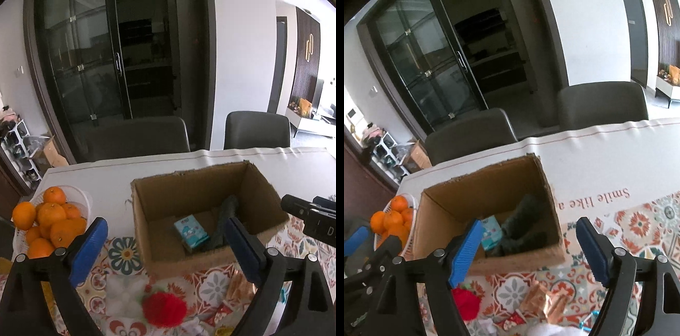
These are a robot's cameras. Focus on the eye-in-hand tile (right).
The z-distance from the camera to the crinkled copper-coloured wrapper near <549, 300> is 19 cm.
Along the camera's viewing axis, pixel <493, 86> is 286 cm out.
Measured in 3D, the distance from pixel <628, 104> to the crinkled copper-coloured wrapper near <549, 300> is 64 cm.
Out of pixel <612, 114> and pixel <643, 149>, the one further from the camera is pixel <612, 114>.
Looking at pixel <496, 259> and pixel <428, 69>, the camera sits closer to pixel <496, 259>.
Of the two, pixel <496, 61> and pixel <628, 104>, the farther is pixel <496, 61>.
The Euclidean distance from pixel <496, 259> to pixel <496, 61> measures 315 cm.
